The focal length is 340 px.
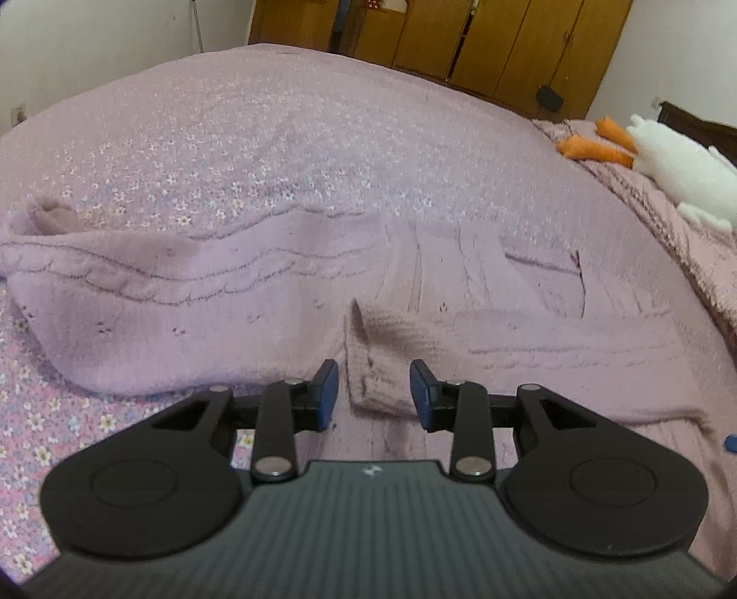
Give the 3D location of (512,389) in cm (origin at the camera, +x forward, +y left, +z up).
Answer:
(21.6, -9.5, -6.7)

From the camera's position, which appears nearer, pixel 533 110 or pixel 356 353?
pixel 356 353

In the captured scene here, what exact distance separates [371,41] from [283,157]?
2.622 m

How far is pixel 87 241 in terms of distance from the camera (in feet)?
0.481

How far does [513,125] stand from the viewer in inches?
39.17

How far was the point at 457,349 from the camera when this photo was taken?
0.225 metres

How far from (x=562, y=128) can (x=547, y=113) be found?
1460 millimetres

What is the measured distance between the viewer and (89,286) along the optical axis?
14.2 centimetres

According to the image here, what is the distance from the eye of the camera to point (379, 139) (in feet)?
1.579

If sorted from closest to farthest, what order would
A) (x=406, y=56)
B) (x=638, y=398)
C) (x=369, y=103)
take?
(x=638, y=398) → (x=369, y=103) → (x=406, y=56)

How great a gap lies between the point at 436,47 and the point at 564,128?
1.464 m

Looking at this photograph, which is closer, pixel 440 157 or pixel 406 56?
pixel 440 157

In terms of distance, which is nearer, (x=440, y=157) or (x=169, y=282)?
(x=169, y=282)

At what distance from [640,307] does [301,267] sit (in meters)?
0.412

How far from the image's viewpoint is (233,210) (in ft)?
0.894

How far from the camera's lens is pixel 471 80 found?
2217mm

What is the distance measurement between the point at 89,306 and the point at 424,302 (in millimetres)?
224

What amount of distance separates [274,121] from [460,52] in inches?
94.53

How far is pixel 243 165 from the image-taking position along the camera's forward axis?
0.326 metres

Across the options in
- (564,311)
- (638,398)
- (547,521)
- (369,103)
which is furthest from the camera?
(369,103)

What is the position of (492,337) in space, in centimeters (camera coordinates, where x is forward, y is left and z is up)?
(24.6, -8.9, -3.5)

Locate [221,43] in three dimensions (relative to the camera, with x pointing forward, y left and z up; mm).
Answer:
(2117, 1279, 2085)

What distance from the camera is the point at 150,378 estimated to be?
0.495 feet
